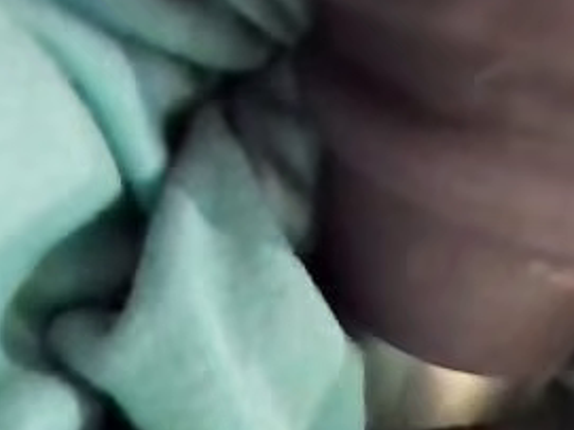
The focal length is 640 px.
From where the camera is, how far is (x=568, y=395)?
9.5 centimetres

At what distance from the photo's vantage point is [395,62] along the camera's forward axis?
0.224ft

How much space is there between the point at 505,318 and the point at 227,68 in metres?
0.043

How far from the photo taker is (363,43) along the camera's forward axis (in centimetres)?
6.8

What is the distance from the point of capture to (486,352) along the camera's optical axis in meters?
0.078

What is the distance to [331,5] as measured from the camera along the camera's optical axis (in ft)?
0.229

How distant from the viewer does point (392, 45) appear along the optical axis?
6.7 centimetres

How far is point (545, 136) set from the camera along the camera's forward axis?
68 mm

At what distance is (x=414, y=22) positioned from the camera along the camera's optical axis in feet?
0.209

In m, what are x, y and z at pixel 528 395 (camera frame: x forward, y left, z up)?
(0.088, -0.031, -0.024)

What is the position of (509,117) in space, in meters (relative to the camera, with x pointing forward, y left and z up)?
(0.067, -0.022, 0.010)

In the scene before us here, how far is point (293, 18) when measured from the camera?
0.072 meters

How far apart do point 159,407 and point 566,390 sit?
0.207 feet

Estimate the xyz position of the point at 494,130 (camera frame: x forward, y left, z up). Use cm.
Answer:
(6.8, -2.1, 0.9)
